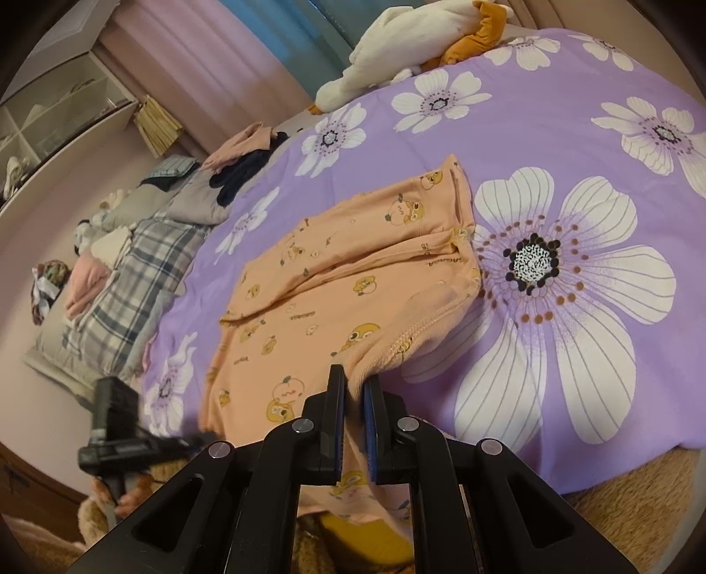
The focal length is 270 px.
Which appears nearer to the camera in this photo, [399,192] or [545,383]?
[545,383]

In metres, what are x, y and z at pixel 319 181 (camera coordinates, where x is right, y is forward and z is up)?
(-0.069, 0.541, 0.261)

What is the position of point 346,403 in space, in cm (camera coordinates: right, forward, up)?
(-0.2, 10.6, -4.1)

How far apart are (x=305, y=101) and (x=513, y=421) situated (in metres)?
1.648

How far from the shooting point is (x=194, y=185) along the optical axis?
0.981 meters

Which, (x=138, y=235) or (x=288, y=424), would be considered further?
(x=138, y=235)

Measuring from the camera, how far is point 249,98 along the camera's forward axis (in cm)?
117.7

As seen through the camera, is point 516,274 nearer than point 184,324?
Yes

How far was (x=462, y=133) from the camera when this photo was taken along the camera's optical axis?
33.6cm

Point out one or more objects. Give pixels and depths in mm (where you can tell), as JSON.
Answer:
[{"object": "orange printed garment", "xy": [327, 305], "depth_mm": 269}, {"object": "plaid blanket", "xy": [133, 274], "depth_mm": 738}, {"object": "purple flowered bedspread", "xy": [596, 146]}]

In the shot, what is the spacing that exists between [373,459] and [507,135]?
15.43 inches

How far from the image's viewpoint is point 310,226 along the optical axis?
39.8cm

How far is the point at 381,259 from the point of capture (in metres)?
0.253

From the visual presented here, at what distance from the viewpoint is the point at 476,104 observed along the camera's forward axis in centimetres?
37.3

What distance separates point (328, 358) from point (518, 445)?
0.161 m

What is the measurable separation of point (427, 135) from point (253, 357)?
43.4 cm

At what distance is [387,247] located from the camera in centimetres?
25.1

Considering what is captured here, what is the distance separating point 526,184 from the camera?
208 mm
